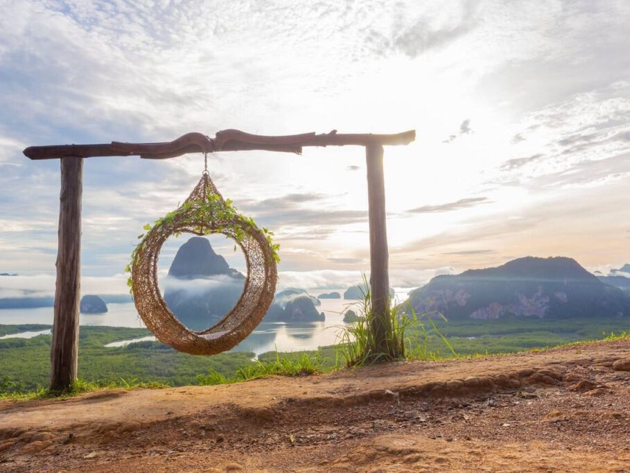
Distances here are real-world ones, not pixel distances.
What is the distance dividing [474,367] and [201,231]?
10.3 feet

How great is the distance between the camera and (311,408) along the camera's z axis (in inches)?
141

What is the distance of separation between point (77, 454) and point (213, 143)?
3560 mm

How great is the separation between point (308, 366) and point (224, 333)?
0.99m

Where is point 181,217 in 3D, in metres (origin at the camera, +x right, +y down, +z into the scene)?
(-1.46, -0.21, 5.03)

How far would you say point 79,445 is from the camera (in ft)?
11.0

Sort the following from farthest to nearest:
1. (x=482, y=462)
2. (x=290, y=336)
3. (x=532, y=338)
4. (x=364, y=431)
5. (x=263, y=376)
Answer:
1. (x=290, y=336)
2. (x=532, y=338)
3. (x=263, y=376)
4. (x=364, y=431)
5. (x=482, y=462)

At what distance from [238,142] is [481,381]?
3.74 metres

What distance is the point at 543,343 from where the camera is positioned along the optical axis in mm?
51694

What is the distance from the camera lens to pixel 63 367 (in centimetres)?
527

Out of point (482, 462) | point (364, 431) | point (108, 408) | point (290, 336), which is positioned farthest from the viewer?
point (290, 336)

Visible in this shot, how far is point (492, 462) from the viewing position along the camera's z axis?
2240 mm

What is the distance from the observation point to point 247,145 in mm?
5635

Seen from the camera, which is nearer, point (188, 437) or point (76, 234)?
point (188, 437)

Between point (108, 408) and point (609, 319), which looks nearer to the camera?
point (108, 408)

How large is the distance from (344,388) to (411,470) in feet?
5.89

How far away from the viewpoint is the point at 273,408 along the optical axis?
356cm

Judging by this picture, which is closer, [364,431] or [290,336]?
[364,431]

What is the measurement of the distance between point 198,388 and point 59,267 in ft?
7.74

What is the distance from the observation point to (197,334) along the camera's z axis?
505 centimetres

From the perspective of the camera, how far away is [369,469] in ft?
7.65

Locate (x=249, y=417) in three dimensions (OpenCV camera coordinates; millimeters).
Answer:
(-491, 1361, 3469)

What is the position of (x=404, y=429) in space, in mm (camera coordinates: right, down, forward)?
(594, 1284, 3094)
